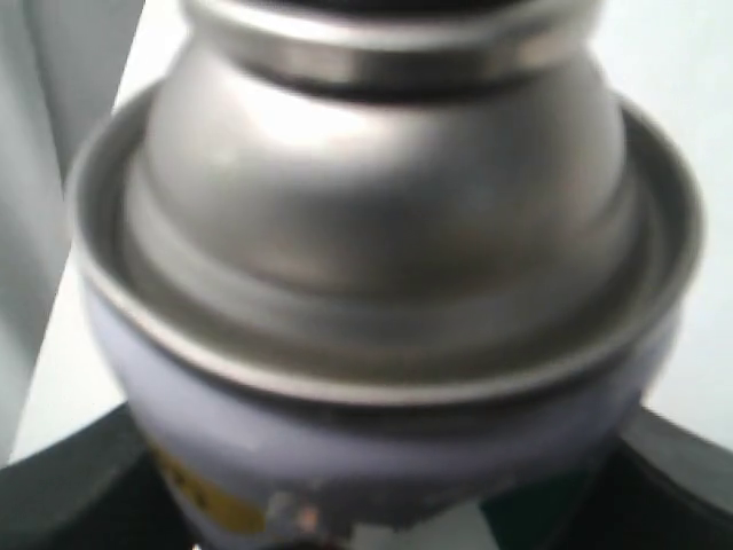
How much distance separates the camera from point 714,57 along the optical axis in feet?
0.63

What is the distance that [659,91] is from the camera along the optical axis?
200 millimetres

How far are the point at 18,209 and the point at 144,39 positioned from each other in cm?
36.4

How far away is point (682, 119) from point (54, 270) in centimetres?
75.0

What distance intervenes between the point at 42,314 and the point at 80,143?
0.782ft

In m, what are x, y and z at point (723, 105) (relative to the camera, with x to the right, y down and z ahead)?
(0.118, -0.047, 0.188)

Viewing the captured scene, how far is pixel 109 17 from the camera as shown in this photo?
0.65 metres

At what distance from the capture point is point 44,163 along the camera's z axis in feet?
2.20

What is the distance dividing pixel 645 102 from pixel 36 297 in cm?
75.8

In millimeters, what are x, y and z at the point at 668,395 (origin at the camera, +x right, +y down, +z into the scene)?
(101, 49, 190)

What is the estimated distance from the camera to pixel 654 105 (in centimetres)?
20.1

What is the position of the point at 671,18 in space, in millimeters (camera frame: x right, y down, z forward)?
(108, -81, 200)

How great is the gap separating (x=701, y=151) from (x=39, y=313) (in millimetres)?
787

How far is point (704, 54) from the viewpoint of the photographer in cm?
19.3

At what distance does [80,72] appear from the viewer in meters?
0.66

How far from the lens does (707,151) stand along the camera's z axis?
0.19 metres

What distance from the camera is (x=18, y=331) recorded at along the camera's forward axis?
0.74m
